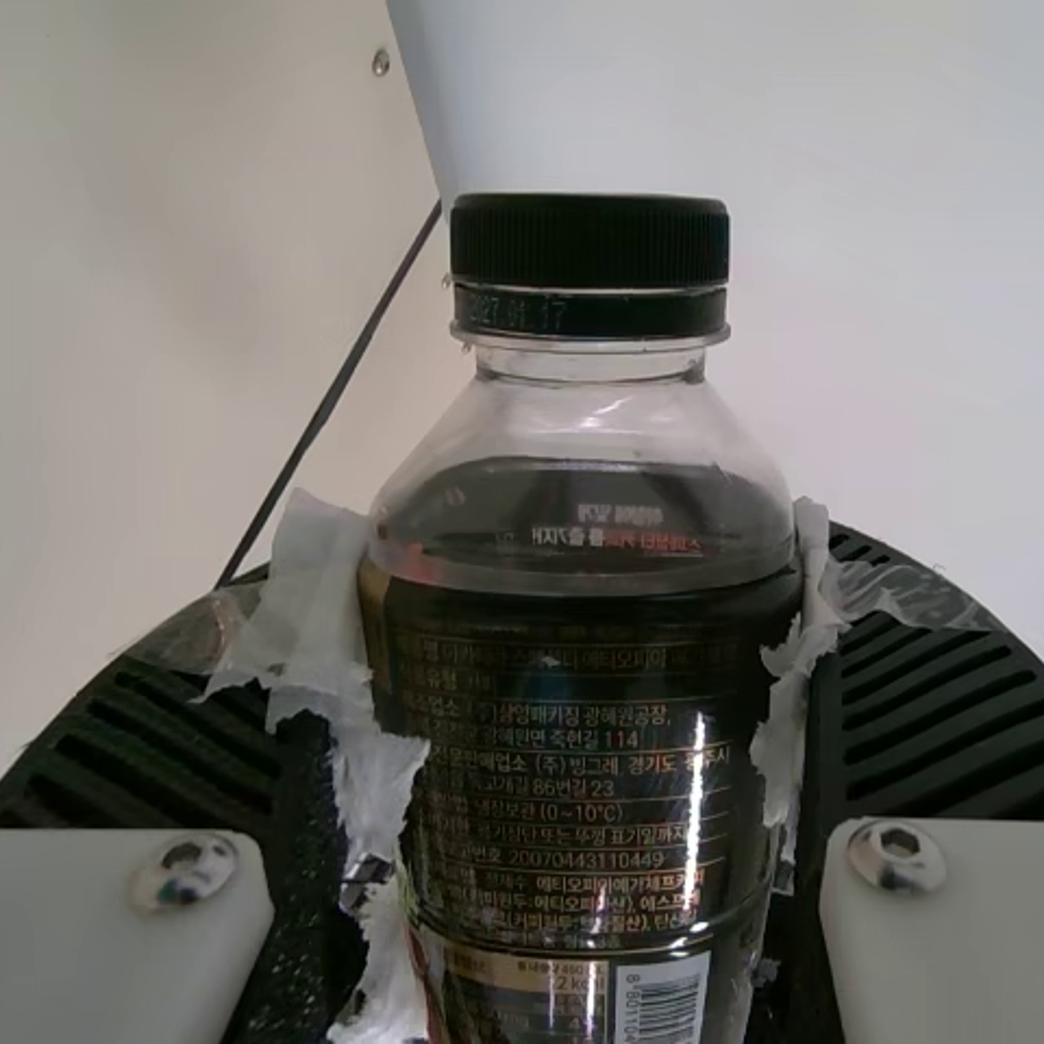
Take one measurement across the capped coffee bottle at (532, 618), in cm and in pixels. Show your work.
True size ≈ 5.1 cm
Endpoints: (362, 618), (792, 618)
Size in the image = 792 − 362 = 430 px
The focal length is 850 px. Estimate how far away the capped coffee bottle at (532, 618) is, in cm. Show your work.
Depth = focal length × true size ÷ size in the image = 850 × 5.1 ÷ 430 = 10.1 cm
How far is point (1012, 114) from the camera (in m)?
0.41
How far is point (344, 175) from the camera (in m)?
0.47
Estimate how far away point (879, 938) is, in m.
0.06
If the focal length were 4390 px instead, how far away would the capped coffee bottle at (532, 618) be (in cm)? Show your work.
Depth = focal length × true size ÷ size in the image = 4390 × 5.1 ÷ 430 = 52.1 cm
